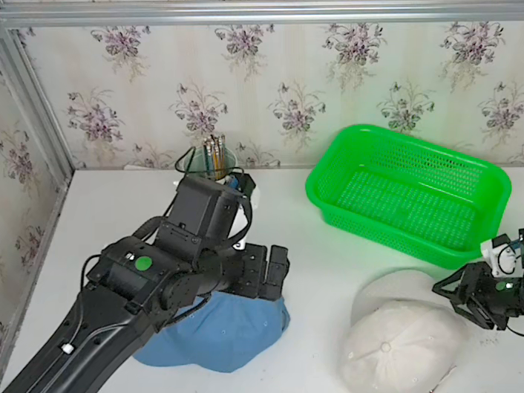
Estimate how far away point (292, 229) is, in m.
1.11
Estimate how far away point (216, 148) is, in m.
1.02
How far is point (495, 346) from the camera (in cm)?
95.6
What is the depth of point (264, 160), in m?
1.25
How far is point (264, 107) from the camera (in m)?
1.15
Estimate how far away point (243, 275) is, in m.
0.65
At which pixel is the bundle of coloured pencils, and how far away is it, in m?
(214, 147), 1.022 m
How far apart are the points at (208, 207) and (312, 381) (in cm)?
48.6
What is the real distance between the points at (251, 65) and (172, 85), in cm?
17.0
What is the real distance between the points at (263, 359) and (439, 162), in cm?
55.6
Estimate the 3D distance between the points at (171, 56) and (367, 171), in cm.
48.2
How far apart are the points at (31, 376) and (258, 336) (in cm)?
47.5
